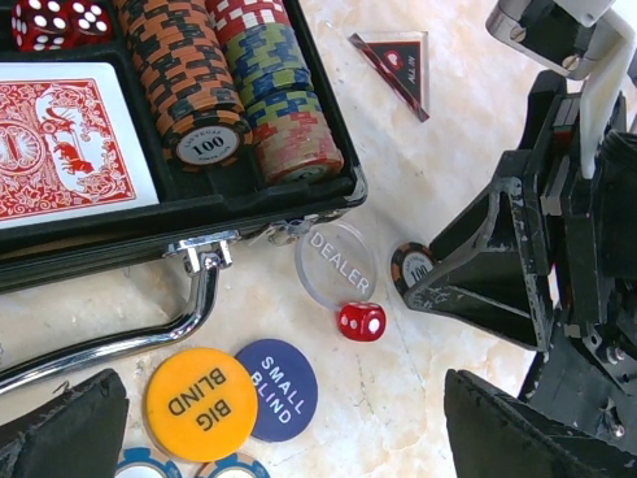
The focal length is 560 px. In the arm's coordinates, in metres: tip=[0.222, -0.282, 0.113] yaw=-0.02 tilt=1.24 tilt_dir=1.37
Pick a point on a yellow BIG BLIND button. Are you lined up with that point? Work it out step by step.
Yellow BIG BLIND button: pixel (200, 395)
Going straight down, the gripper lands at: (175, 427)
Error right in the image ≈ 0.009 m
Error up in the image ≈ 0.014 m
Image right, in the arm's axes = (cos(yaw), sin(yaw)) = (cos(-0.02), sin(-0.02)) = (1.000, -0.020)
Image up, in the arm's axes = (-sin(yaw), cos(yaw)) = (0.020, 1.000)
Move = error right × image right + error up × image up = 0.009 × (1.000, -0.020) + 0.014 × (0.020, 1.000) = (0.009, 0.014) m
Target = tip + move = (0.222, -0.282) + (0.009, 0.014) = (0.231, -0.268) m
Distance to move = √(0.009² + 0.014²) = 0.017 m
Lined up (within 0.02 m)? 0.017 < 0.02, so yes
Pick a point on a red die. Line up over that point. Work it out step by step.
Red die: pixel (361, 318)
Going straight down, the gripper lands at: (175, 427)
Error right in the image ≈ 0.088 m
Error up in the image ≈ 0.057 m
Image right, in the arm's axes = (cos(yaw), sin(yaw)) = (cos(-0.02), sin(-0.02)) = (1.000, -0.020)
Image up, in the arm's axes = (-sin(yaw), cos(yaw)) = (0.020, 1.000)
Move = error right × image right + error up × image up = 0.088 × (1.000, -0.020) + 0.057 × (0.020, 1.000) = (0.089, 0.055) m
Target = tip + move = (0.222, -0.282) + (0.089, 0.055) = (0.311, -0.227) m
Distance to move = √(0.089² + 0.055²) = 0.105 m
Lined up before the move (within 0.02 m)? 0.105 ≥ 0.02, so no
